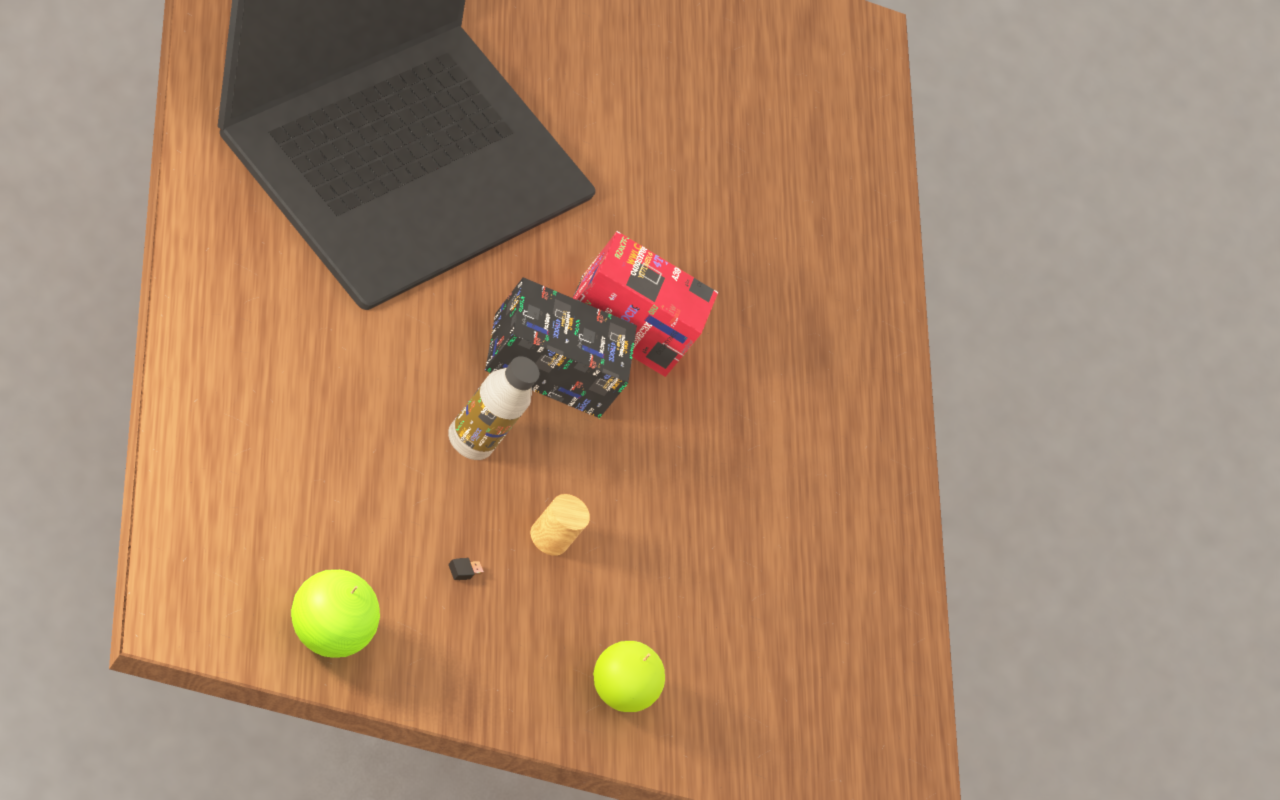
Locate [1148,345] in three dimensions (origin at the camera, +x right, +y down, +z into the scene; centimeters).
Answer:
(68.5, -7.3, 535.9)

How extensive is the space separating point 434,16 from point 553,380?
1.452 ft

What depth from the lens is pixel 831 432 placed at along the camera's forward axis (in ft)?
13.388

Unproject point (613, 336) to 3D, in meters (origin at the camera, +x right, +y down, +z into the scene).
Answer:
(-0.026, -0.063, 3.921)

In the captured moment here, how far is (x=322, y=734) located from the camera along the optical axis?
436.1 cm

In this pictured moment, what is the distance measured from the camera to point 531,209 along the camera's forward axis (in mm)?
4044

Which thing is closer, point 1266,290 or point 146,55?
point 146,55

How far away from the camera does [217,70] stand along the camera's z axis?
3967mm

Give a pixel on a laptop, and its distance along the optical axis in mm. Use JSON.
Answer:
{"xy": [387, 137], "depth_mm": 4005}

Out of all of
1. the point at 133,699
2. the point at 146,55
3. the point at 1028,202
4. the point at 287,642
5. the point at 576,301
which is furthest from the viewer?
the point at 1028,202

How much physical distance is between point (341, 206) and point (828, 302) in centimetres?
56.6

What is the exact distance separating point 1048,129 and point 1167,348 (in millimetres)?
368

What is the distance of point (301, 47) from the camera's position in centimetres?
394.4

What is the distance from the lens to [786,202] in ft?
13.923

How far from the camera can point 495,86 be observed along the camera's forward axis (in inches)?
162.19

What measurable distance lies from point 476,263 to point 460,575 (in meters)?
0.391

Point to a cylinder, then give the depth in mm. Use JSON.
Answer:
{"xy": [560, 524], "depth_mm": 3777}

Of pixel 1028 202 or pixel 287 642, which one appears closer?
pixel 287 642

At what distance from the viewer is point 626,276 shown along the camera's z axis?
3.954 meters
